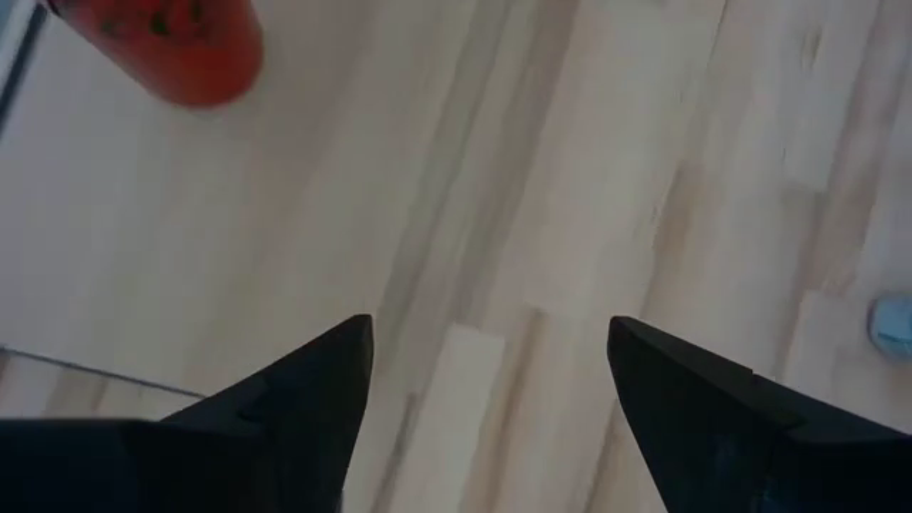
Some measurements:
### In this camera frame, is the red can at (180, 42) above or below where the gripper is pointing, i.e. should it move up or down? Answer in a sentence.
To point right at the red can at (180, 42), the image-frame shift for the gripper is up.

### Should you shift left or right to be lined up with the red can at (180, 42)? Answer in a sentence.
Relative to the end effector, the red can at (180, 42) falls on the left.

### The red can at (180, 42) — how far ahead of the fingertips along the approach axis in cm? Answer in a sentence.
In the gripper's forward direction, the gap from the tips to the red can at (180, 42) measures 8.9 cm.

